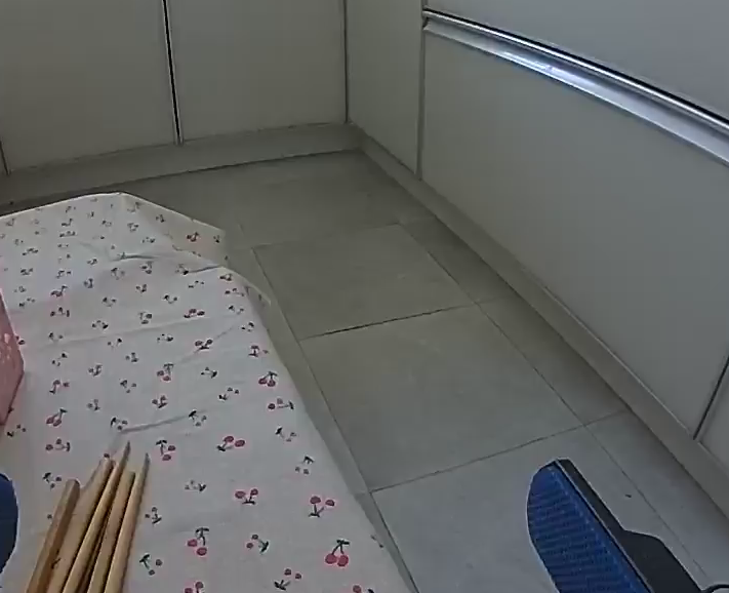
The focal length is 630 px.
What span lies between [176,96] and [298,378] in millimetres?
790

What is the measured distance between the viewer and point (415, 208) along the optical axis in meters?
1.288

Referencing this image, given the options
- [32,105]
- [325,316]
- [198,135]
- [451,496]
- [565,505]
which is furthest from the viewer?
[198,135]

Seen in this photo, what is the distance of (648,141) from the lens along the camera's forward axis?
24.58 inches

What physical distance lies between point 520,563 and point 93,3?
124.9cm

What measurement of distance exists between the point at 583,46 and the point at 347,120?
2.879ft

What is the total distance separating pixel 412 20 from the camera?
41.72 inches

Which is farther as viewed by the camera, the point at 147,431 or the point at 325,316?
the point at 325,316

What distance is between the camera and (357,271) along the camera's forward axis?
107.5 cm

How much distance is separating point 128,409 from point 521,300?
0.745m

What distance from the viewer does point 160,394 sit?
1.377 ft

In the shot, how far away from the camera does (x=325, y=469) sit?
0.370 m

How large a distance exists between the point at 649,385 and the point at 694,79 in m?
0.352

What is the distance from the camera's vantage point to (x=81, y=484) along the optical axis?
0.347 m

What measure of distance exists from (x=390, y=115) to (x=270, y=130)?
1.073 feet

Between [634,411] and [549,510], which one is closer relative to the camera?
[549,510]

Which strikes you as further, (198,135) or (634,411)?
(198,135)

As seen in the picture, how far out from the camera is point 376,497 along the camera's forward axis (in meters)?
0.675

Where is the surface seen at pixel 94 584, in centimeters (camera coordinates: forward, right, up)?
(28.4, -13.6, -15.2)

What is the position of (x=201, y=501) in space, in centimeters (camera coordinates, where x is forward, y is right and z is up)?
(34.4, -9.2, -11.9)

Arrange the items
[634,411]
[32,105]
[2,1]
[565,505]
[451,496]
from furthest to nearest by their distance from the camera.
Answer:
[32,105] → [2,1] → [634,411] → [451,496] → [565,505]

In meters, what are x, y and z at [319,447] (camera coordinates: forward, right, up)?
(0.388, -0.027, -0.094)

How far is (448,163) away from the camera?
1.073 metres
